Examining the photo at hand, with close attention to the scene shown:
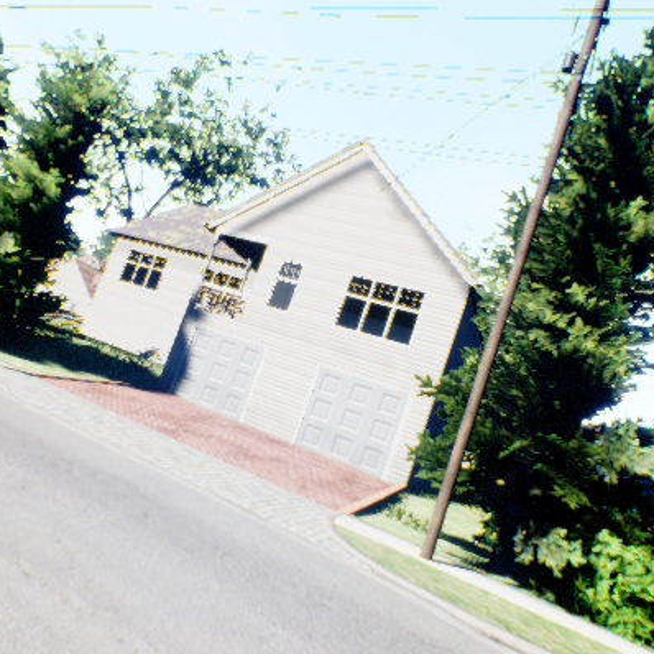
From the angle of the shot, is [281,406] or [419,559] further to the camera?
[281,406]

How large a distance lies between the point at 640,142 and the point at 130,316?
945 inches

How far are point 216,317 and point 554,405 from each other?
1318 centimetres

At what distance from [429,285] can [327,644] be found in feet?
47.5

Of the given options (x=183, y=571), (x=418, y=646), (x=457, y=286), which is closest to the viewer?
(x=183, y=571)

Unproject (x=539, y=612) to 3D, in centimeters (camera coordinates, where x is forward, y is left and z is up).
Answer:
(845, -333, -450)

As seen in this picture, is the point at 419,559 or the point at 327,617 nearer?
the point at 327,617

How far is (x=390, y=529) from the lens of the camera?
37.3 ft

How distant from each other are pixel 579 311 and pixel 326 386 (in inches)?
357

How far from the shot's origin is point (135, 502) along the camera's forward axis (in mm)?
6448

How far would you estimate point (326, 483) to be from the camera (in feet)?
44.1

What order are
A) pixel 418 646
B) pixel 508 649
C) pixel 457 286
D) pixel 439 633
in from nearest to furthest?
pixel 418 646 → pixel 439 633 → pixel 508 649 → pixel 457 286

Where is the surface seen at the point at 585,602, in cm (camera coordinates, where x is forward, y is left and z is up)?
(913, -435, -467)

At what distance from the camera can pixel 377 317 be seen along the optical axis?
26.8 meters

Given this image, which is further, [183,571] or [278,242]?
[278,242]

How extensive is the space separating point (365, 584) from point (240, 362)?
13446 mm

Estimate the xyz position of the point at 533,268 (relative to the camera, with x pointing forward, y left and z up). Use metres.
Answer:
(11.72, -4.41, 1.24)

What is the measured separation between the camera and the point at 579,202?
1165cm

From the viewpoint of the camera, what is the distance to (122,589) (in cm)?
407

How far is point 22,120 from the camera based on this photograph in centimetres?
1768

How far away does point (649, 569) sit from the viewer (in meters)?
9.22

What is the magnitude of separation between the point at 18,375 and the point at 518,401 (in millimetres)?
12212

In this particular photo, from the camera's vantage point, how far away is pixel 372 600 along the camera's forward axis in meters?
6.14
